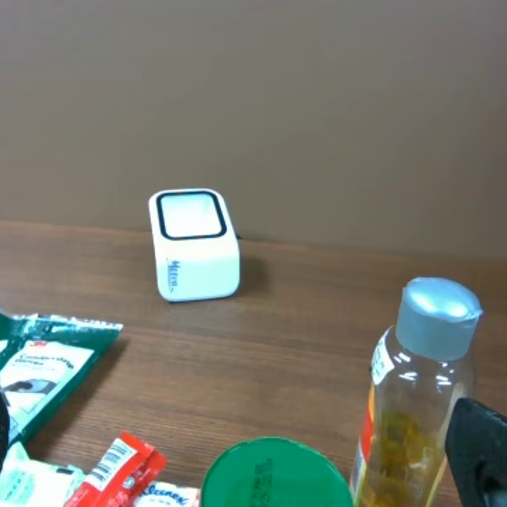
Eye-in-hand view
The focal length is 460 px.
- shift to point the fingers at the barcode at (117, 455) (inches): 3 to the left, 6 down
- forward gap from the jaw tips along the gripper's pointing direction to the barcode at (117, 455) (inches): 5
